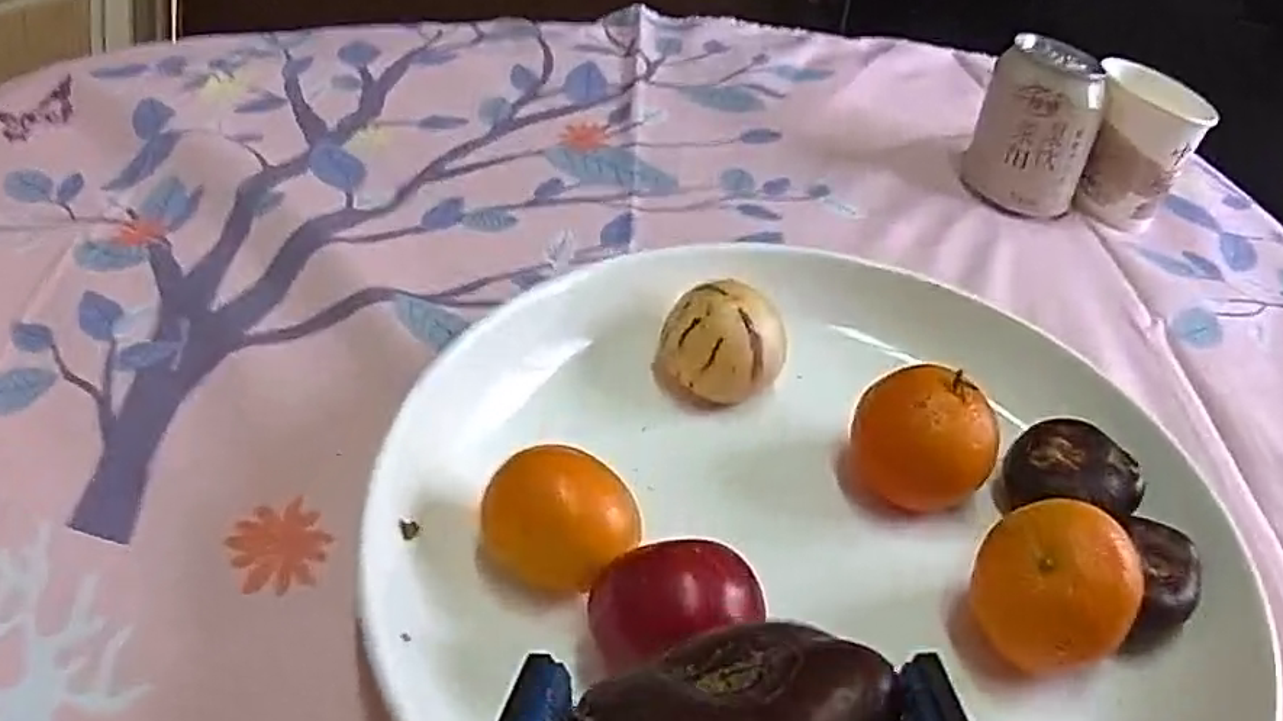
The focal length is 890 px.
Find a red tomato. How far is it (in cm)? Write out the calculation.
Position in the image: (674, 601)
Edge pixels: (589, 624), (748, 566)
Apparent size = sqrt((748 - 589)**2 + (624 - 566)**2) = 169 px
Actual size ~ 3.9 cm
Depth = focal length * actual size / apparent size = 890 * 3.9 / 169 = 20.5 cm
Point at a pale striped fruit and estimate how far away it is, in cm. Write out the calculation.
Position in the image: (722, 343)
Edge pixels: (660, 378), (776, 311)
Apparent size = sqrt((776 - 660)**2 + (378 - 311)**2) = 134 px
Actual size ~ 4.3 cm
Depth = focal length * actual size / apparent size = 890 * 4.3 / 134 = 28.6 cm
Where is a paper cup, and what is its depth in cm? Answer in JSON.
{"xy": [1150, 142], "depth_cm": 43.0}
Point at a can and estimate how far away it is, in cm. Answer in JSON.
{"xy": [1032, 126], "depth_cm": 42.6}
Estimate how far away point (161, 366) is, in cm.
27.2
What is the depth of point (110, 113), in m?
0.393
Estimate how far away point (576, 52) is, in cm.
49.5
